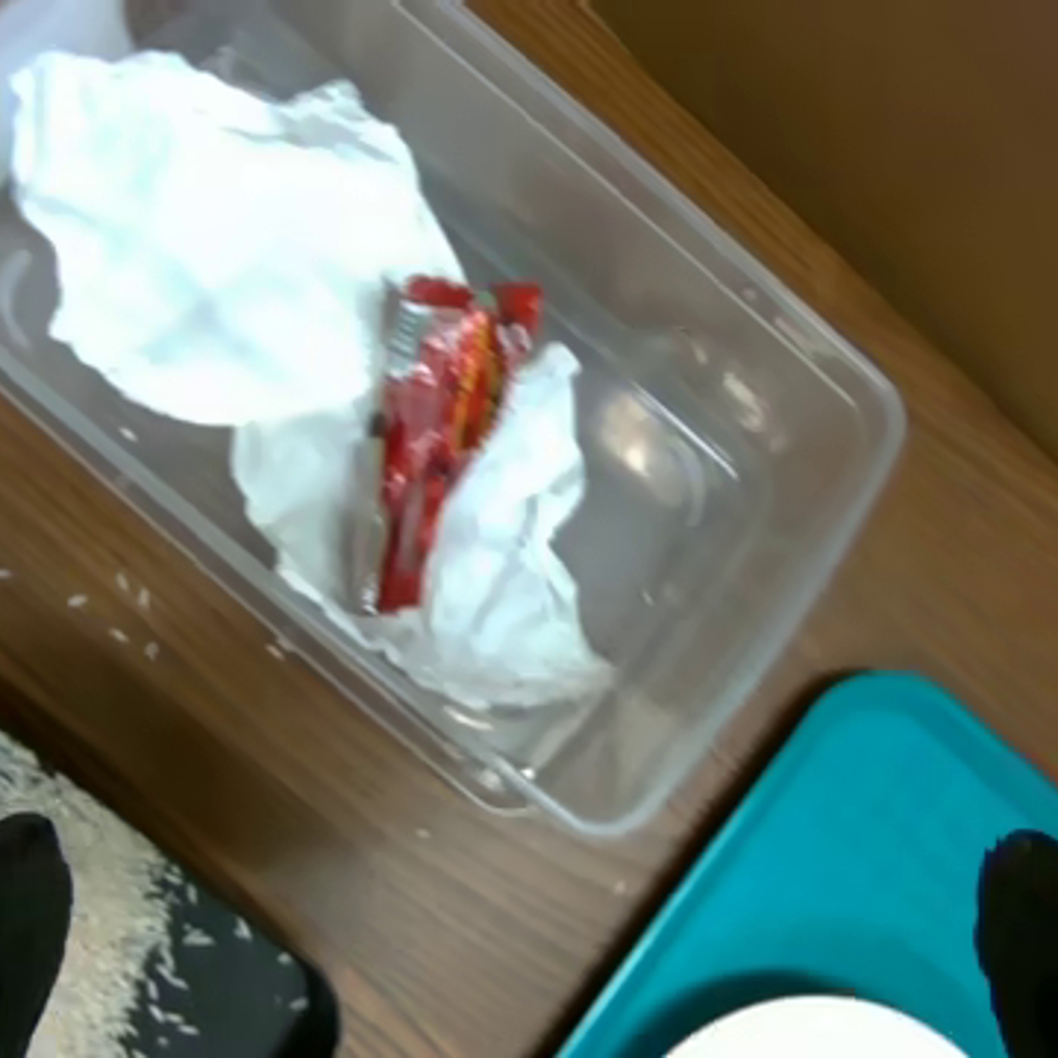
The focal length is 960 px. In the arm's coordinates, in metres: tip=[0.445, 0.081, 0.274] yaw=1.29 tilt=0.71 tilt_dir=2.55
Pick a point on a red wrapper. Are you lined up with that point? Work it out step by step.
Red wrapper: at (433, 442)
Going straight down, the gripper lands at: (338, 772)
Offset right in the image ≈ 0.025 m
Offset up in the image ≈ 0.119 m
Image right, in the arm's axes = (cos(yaw), sin(yaw)) = (cos(1.29), sin(1.29)) = (0.277, 0.961)
Image up, in the arm's axes = (-sin(yaw), cos(yaw)) = (-0.961, 0.277)
Move = offset right · image right + offset up · image up = 0.025 · (0.277, 0.961) + 0.119 · (-0.961, 0.277) = (-0.107, 0.057) m
New position = tip + move = (0.445, 0.081) + (-0.107, 0.057) = (0.338, 0.138) m
Distance to move = √((-0.107)² + 0.057²) = 0.121 m
Lined up (within 0.02 m)? 0.121 ≥ 0.02, so no
